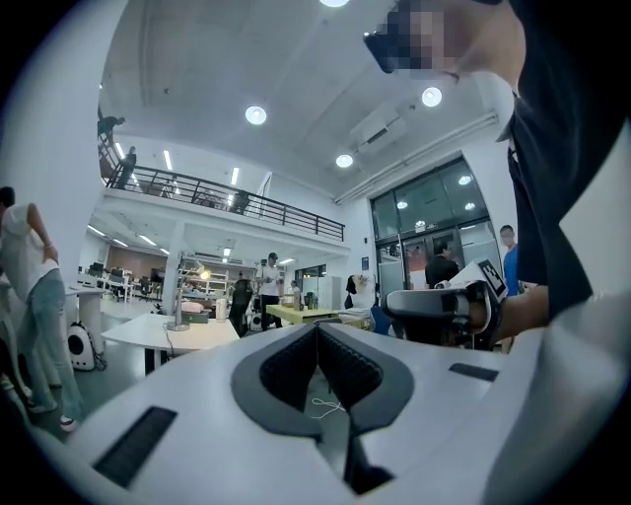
What's the distance from my viewpoint to the spot at 306,135?
(A) 43 ft (B) 24 ft (C) 14 ft (D) 8 ft
C
How much distance separates the camera from the spot at 264,214?
(A) 14 ft (B) 20 ft (C) 10 ft (D) 28 ft
A
Between the spot at 306,135 and the spot at 264,214, how far is it?
(A) 10 ft (B) 5 ft
A
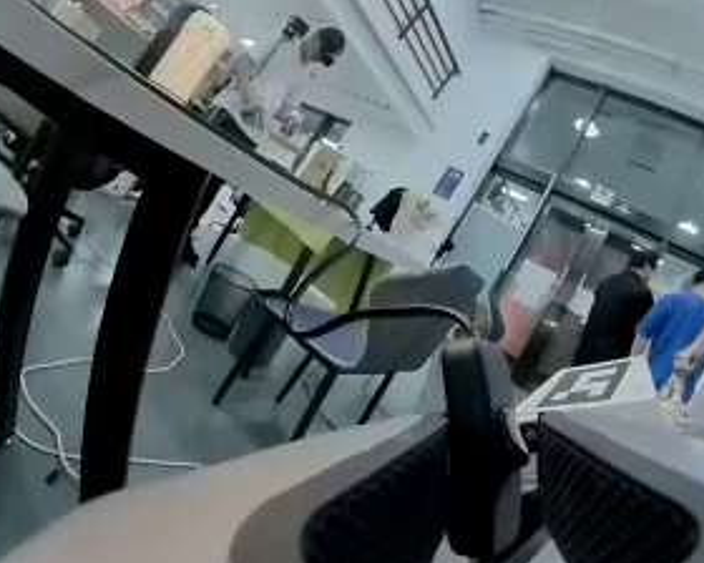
What's the distance from my viewpoint to the spot at 602,79?
(A) 13 ft (B) 26 ft
A
How much distance separates the camera from the spot at 373,111?
(A) 18 ft (B) 28 ft
A
Between the spot at 602,79 and the spot at 282,423, how far is it?
(A) 33 ft (B) 10 ft (C) 18 ft
C
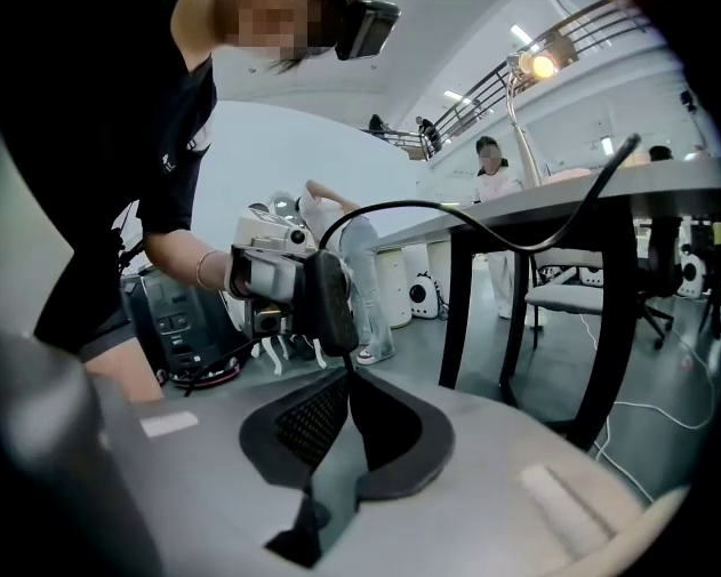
What's the distance from my viewpoint to the spot at 382,183?
(A) 6 ft (B) 9 ft
A
How much distance separates the camera from the spot at 459,184?
(A) 22 ft (B) 14 ft (C) 9 ft
B
Between the spot at 264,146 and the spot at 414,370, how far is it?
(A) 16 ft (B) 8 ft
B
